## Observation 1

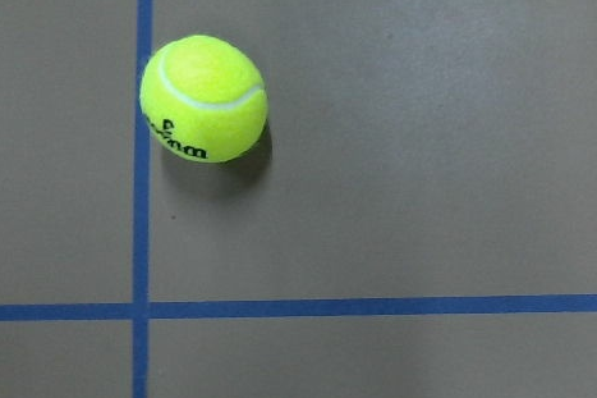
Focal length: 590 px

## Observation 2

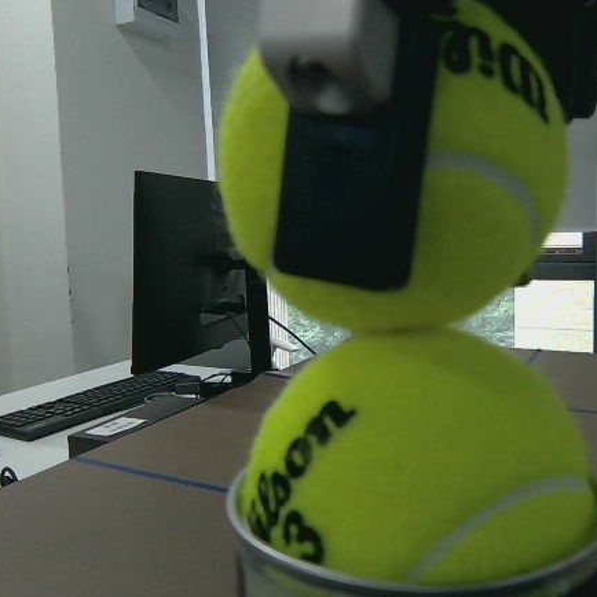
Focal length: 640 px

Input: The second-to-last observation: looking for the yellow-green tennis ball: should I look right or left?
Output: left
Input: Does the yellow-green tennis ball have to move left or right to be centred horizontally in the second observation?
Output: left
